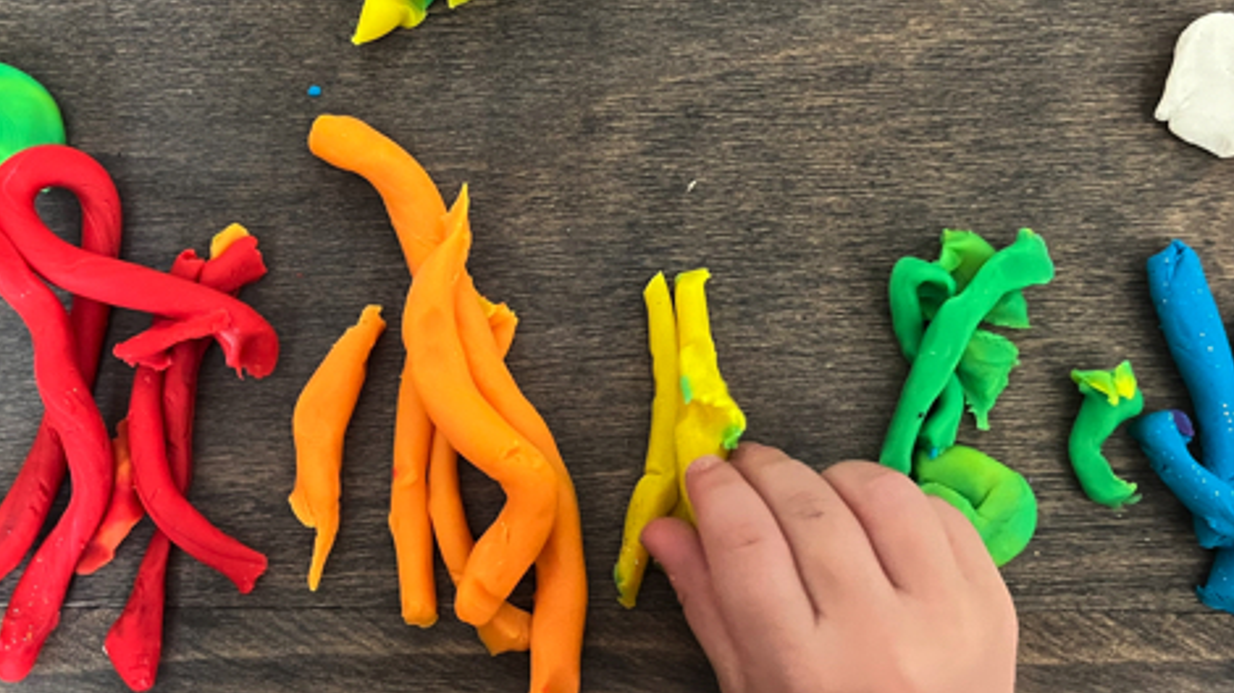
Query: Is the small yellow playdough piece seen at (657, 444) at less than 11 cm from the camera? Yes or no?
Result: no
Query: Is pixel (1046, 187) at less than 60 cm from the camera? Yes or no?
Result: yes
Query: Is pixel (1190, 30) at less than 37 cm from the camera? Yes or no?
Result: yes
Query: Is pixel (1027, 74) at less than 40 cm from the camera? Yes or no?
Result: yes
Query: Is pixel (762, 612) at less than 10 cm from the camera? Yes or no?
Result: no
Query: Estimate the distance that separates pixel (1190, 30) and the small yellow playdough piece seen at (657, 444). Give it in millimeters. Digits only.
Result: 143
